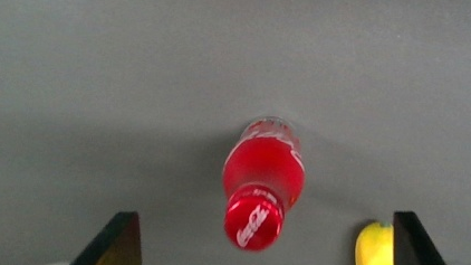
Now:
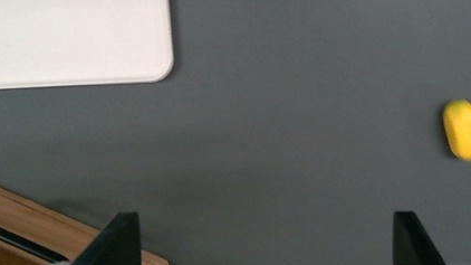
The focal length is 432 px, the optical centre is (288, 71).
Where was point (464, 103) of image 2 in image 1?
[388, 234]
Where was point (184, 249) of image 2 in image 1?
out of view
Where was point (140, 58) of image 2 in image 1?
out of view
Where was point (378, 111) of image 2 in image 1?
hidden
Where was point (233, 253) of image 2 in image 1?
out of view
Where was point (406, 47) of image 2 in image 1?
[319, 122]
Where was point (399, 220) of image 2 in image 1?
on the gripper
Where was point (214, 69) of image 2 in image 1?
[13, 97]
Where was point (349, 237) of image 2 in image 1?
out of view
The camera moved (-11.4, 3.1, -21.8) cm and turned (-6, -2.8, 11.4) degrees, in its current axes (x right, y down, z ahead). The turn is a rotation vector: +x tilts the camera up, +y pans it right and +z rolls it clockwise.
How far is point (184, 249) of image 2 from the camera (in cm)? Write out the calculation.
In image 1: out of view, so can't triangulate
Depth ≈ 64.2 cm
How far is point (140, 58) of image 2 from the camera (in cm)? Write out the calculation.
In image 1: out of view, so can't triangulate
Depth ≈ 60.7 cm
